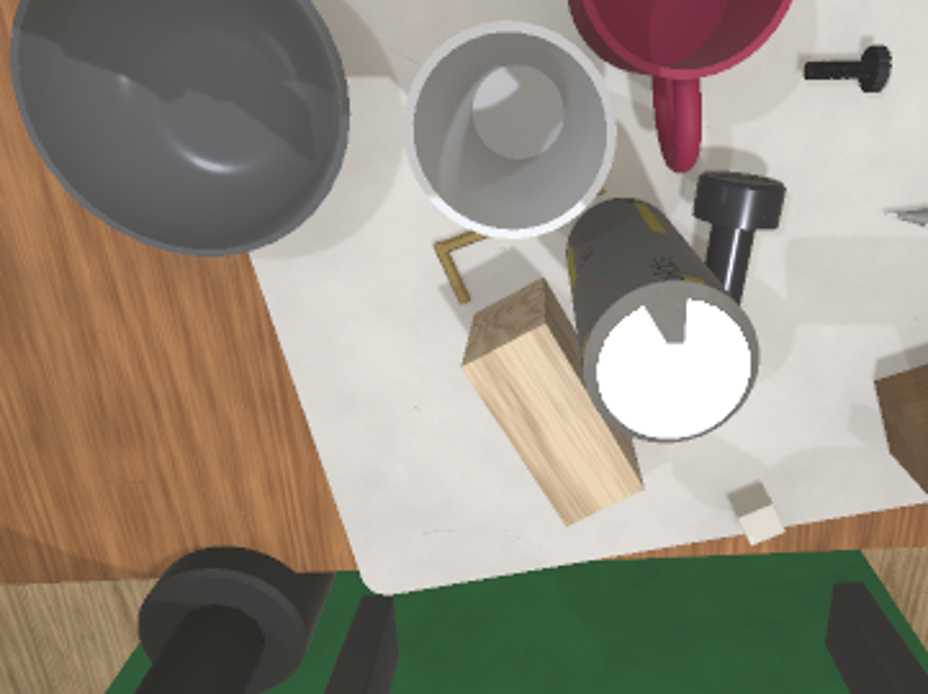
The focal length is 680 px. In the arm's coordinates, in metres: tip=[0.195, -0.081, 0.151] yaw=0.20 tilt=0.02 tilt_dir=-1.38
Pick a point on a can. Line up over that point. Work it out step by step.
Can: pixel (656, 327)
Spot straight below the gripper: (566, 271)
Gap right in the picture ≈ 0.020 m
Gap up in the picture ≈ 0.023 m (measured in the arm's xy plane; from this camera angle, the point appears below the landing spot)
Picture right, in the arm's axes = (cos(yaw), sin(yaw)) = (cos(0.20), sin(0.20)) = (0.980, 0.199)
Picture up, in the arm's axes = (-sin(yaw), cos(yaw)) = (-0.199, 0.980)
Move = gap right × picture right + gap up × picture up = 0.020 × (0.980, 0.199) + 0.023 × (-0.199, 0.980) = (0.015, 0.027) m
Target = tip + move = (0.195, -0.081) + (0.015, 0.027) = (0.210, -0.054) m
Length of the move = √(0.015² + 0.027²) = 0.031 m
Lined up already (within 0.02 m)? 0.031 ≥ 0.02, so no
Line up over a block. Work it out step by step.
Block: pixel (548, 402)
Spot straight below the gripper: (566, 271)
Gap right in the picture ≈ -0.010 m
Gap up in the picture ≈ -0.038 m
Picture right, in the arm's axes = (cos(yaw), sin(yaw)) = (cos(0.20), sin(0.20)) = (0.980, 0.199)
Picture up, in the arm's axes = (-sin(yaw), cos(yaw)) = (-0.199, 0.980)
Move = gap right × picture right + gap up × picture up = -0.010 × (0.980, 0.199) + (-0.038) × (-0.199, 0.980) = (-0.002, -0.039) m
Target = tip + move = (0.195, -0.081) + (-0.002, -0.039) = (0.193, -0.120) m
Length of the move = √((-0.002)² + (-0.039)²) = 0.039 m
Lined up already (within 0.02 m)? 0.039 ≥ 0.02, so no
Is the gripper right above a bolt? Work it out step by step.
Bolt: pixel (736, 219)
Spot straight below the gripper: (566, 271)
Gap right in the picture ≈ 0.069 m
Gap up in the picture ≈ 0.033 m
Picture right, in the arm's axes = (cos(yaw), sin(yaw)) = (cos(0.20), sin(0.20)) = (0.980, 0.199)
Picture up, in the arm's axes = (-sin(yaw), cos(yaw)) = (-0.199, 0.980)
Move = gap right × picture right + gap up × picture up = 0.069 × (0.980, 0.199) + 0.033 × (-0.199, 0.980) = (0.061, 0.046) m
Target = tip + move = (0.195, -0.081) + (0.061, 0.046) = (0.256, -0.035) m
Length of the move = √(0.061² + 0.046²) = 0.076 m
Lined up (within 0.02 m)? 0.076 ≥ 0.02, so no
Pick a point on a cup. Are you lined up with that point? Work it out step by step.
Cup: pixel (510, 129)
Spot straight below the gripper: (566, 271)
Gap right in the picture ≈ -0.026 m
Gap up in the picture ≈ 0.067 m
Picture right, in the arm's axes = (cos(yaw), sin(yaw)) = (cos(0.20), sin(0.20)) = (0.980, 0.199)
Picture up, in the arm's axes = (-sin(yaw), cos(yaw)) = (-0.199, 0.980)
Move = gap right × picture right + gap up × picture up = -0.026 × (0.980, 0.199) + 0.067 × (-0.199, 0.980) = (-0.039, 0.060) m
Target = tip + move = (0.195, -0.081) + (-0.039, 0.060) = (0.156, -0.021) m
Length of the move = √((-0.039)² + 0.060²) = 0.072 m
Lined up (within 0.02 m)? 0.072 ≥ 0.02, so no
